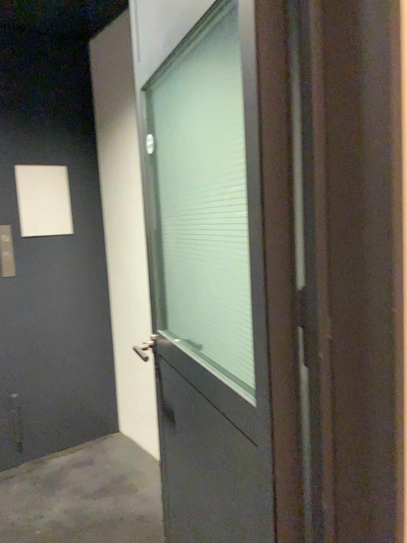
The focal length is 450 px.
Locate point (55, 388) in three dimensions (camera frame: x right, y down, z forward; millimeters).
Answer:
(-958, 759, 2900)

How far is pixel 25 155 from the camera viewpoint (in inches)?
106

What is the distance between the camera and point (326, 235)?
2.39ft

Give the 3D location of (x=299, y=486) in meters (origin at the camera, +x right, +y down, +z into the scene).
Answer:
(0.18, 0.41, 0.85)

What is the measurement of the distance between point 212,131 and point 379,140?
0.43 m

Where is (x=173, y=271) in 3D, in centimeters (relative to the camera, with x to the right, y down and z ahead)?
(-9, 0, 131)

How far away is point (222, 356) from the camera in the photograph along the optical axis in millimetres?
1048

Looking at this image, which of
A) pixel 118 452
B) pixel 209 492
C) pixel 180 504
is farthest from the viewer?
pixel 118 452

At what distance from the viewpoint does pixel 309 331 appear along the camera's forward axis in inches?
30.6

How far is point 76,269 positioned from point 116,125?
970 millimetres

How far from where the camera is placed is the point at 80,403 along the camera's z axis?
3.01 meters

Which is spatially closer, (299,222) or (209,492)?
(299,222)

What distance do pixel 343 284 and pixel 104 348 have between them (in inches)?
101

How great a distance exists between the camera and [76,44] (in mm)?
2820

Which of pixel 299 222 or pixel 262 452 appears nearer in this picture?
pixel 299 222

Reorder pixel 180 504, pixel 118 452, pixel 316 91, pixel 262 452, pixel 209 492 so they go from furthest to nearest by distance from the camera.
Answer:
pixel 118 452
pixel 180 504
pixel 209 492
pixel 262 452
pixel 316 91

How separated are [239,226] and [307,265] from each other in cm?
18

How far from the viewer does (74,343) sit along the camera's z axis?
296 cm

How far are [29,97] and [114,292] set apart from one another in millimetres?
1288

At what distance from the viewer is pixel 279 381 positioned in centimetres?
83

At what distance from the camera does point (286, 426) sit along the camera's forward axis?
866 millimetres

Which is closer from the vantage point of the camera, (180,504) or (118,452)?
(180,504)

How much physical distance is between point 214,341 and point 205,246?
23 cm
